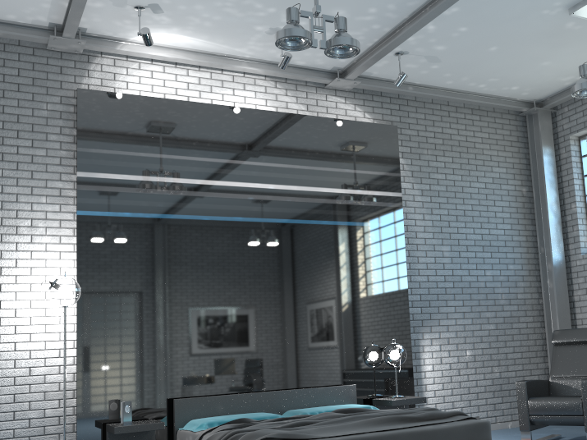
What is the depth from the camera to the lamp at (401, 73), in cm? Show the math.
Edge pixels: (400, 50), (399, 87)
Real size across the view: about 37.2 cm
Size in pixels = sqrt((400 - 399)^2 + (87 - 50)^2) = 37 px
Focal length: about 730 px
Depth = focal length * real size / size in pixels = 730 * 37.2 / 37 = 733.9 cm
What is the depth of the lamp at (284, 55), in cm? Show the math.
Edge pixels: (280, 31), (282, 69)
Real size across the view: about 36.4 cm
Size in pixels = sqrt((282 - 280)^2 + (69 - 31)^2) = 38 px
Depth = focal length * real size / size in pixels = 730 * 36.4 / 38 = 699.3 cm
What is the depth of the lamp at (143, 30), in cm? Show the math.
Edge pixels: (139, 5), (147, 46)
Real size across the view: about 35.8 cm
Size in pixels = sqrt((147 - 139)^2 + (46 - 5)^2) = 42 px
Depth = focal length * real size / size in pixels = 730 * 35.8 / 42 = 622.2 cm
